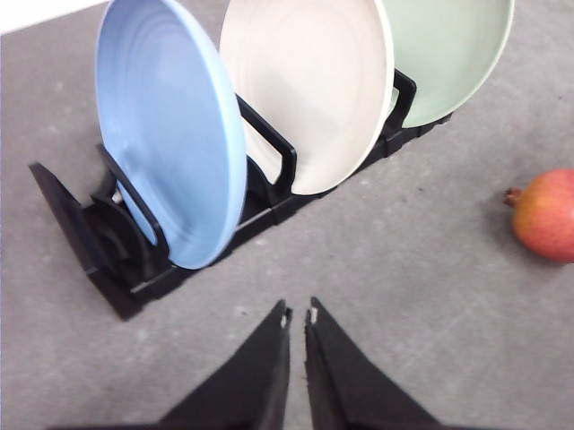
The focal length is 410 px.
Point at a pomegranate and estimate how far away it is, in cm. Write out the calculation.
Location: (548, 212)
Opposite edges: (538, 176), (538, 255)
Apparent span = 255 - 176 = 79 px
Actual span: about 7.0 cm
Distance from the camera = focal length * actual span / apparent span = 410 * 7.0 / 79 = 36.3 cm
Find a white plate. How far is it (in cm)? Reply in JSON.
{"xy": [309, 90], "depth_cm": 37.2}
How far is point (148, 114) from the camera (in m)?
0.354
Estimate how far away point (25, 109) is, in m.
0.477
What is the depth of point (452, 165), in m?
0.442
